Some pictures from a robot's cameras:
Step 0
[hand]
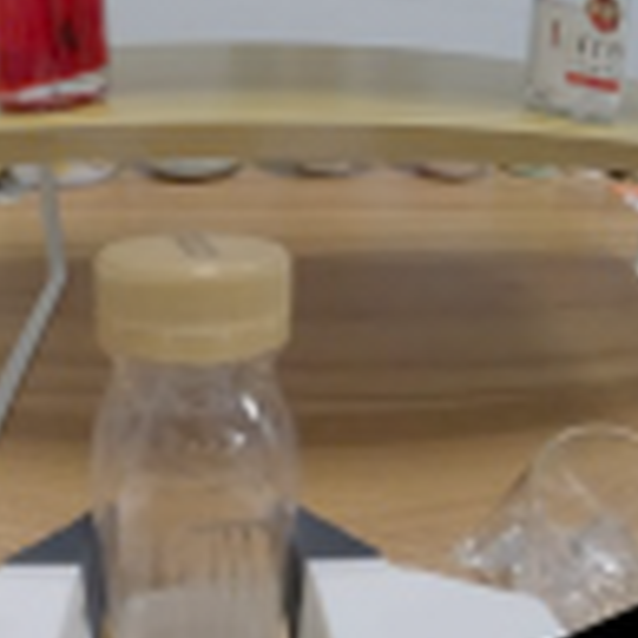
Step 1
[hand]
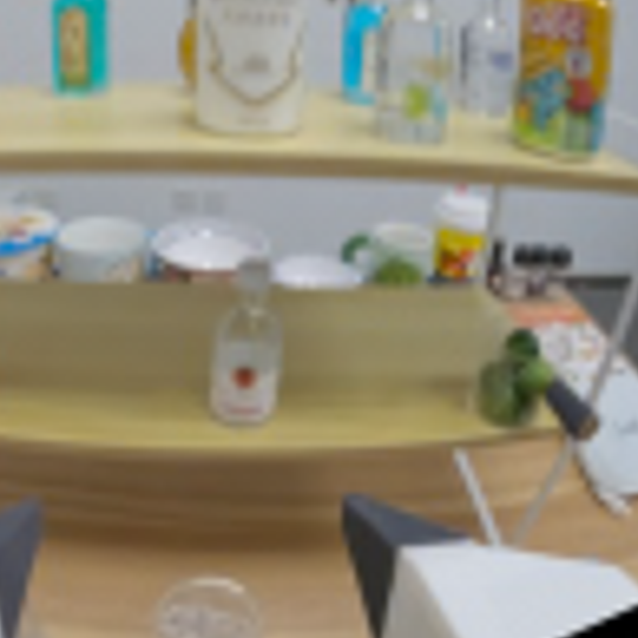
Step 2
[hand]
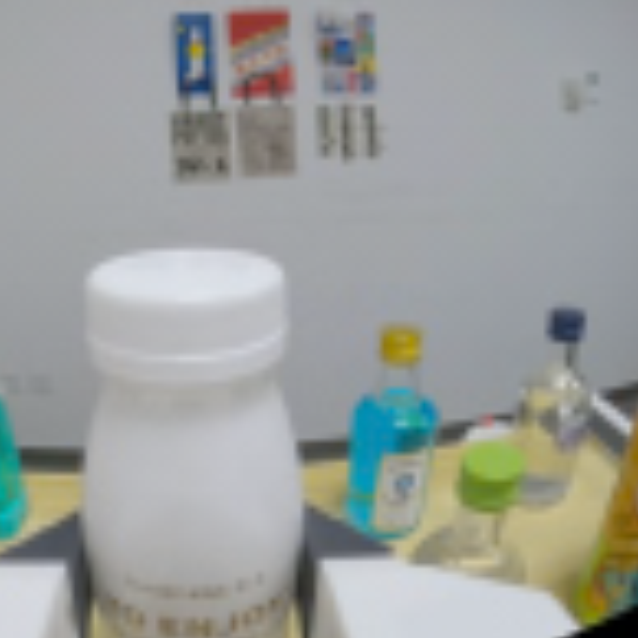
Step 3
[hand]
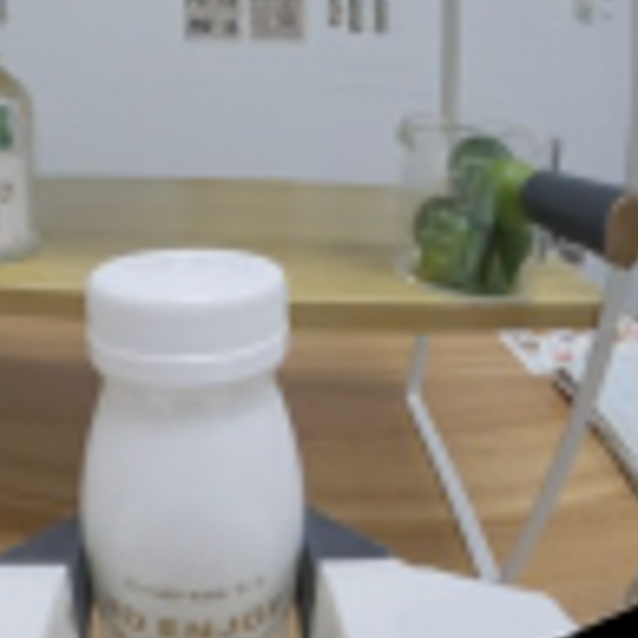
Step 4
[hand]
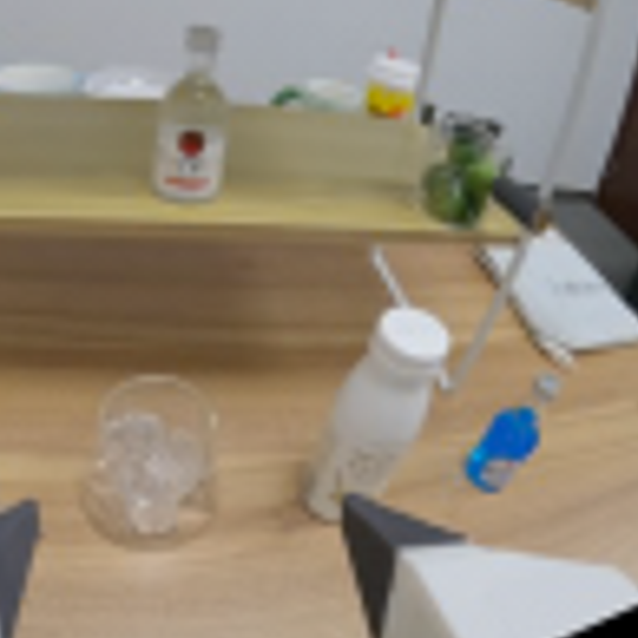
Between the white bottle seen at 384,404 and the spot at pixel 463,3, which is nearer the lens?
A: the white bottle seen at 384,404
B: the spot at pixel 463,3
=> A
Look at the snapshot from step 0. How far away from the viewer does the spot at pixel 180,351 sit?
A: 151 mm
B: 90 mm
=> B
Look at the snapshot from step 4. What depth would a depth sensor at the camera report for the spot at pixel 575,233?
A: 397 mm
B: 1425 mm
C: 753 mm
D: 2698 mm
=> D
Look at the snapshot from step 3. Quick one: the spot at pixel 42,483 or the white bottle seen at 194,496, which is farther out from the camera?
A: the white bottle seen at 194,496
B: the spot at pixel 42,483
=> B
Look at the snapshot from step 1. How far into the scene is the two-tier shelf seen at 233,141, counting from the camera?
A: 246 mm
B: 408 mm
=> A
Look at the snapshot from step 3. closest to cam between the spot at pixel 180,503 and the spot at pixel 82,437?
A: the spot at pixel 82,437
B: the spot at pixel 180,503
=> B
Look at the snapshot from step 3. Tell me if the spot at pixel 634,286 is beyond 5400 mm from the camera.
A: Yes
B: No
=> B
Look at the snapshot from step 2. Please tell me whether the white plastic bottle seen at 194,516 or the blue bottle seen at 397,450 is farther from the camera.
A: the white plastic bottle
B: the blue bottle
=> B
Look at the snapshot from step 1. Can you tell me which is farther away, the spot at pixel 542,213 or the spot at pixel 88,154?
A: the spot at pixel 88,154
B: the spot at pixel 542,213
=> B
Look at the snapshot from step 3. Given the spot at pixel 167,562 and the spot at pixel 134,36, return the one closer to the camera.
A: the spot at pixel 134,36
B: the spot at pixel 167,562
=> B
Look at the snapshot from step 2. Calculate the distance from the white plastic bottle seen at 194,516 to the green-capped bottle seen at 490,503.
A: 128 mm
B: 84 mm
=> B
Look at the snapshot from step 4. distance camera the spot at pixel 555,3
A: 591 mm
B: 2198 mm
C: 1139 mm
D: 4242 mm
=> B
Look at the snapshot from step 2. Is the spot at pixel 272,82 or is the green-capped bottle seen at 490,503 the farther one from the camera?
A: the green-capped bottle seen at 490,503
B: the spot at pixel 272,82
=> B
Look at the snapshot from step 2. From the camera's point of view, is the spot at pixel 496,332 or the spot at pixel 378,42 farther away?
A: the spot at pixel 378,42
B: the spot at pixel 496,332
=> B
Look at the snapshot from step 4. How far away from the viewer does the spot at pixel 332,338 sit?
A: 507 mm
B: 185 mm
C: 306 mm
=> A
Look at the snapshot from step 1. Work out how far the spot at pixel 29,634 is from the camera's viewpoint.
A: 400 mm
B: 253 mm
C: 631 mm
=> B
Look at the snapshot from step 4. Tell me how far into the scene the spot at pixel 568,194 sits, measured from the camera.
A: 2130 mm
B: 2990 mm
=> B
